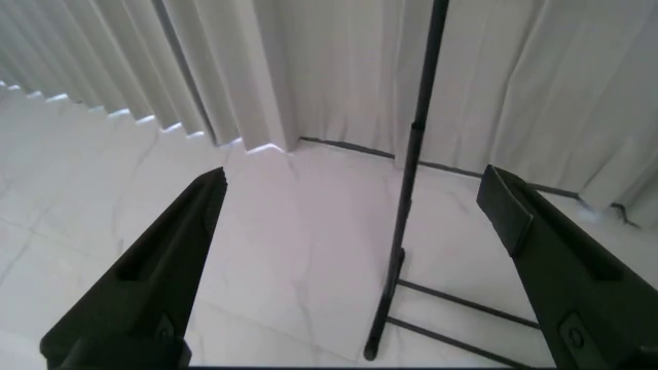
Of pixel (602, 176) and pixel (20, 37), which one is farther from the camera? pixel (20, 37)
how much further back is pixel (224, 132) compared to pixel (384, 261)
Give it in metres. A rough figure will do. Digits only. 0.4
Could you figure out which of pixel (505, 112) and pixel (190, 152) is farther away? pixel (190, 152)
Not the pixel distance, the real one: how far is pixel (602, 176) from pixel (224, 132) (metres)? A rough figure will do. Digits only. 1.6
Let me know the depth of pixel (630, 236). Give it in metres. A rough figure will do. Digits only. 1.2
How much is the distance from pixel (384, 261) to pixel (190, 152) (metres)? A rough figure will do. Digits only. 1.1
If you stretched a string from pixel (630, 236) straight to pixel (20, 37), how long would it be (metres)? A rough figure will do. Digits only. 3.0
